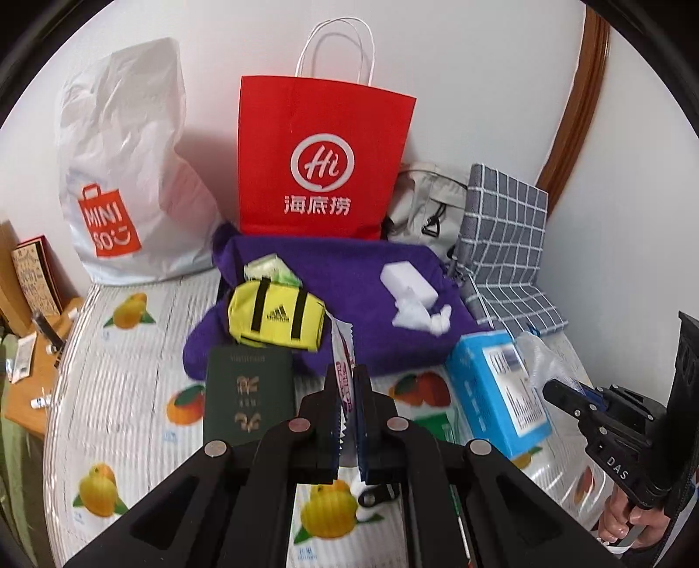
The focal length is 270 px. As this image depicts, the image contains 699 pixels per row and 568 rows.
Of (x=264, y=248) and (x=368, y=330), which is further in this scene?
(x=264, y=248)

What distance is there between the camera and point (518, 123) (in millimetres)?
411

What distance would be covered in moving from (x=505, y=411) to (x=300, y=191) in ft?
1.236

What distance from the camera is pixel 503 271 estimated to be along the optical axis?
461 mm

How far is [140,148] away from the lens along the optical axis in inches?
7.06

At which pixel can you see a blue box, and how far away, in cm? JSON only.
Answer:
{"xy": [497, 393], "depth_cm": 24.9}

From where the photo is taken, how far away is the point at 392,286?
15.38 inches

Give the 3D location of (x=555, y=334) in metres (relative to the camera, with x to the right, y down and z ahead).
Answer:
(0.441, 0.064, 0.433)

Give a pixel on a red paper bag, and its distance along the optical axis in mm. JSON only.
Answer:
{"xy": [323, 161], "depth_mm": 321}

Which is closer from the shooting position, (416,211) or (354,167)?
(354,167)

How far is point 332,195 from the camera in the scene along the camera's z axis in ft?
1.189

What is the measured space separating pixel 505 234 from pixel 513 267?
95mm

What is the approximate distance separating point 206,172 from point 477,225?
46.3 cm

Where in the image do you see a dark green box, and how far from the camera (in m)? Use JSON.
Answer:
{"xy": [249, 398], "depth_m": 0.198}

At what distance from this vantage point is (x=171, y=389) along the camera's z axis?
0.239 meters

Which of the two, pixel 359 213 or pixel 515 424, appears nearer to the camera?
pixel 515 424

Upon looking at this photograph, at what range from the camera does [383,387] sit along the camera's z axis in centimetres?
29.7

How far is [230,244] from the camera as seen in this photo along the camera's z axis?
1.178 feet

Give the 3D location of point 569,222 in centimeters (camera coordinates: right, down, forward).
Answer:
(59.1, -21.4, 50.1)

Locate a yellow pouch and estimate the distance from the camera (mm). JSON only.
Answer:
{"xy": [275, 316], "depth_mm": 300}

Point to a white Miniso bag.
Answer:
[126, 184]

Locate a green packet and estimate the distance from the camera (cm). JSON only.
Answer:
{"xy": [268, 268], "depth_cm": 35.1}

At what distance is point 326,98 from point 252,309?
27.2cm
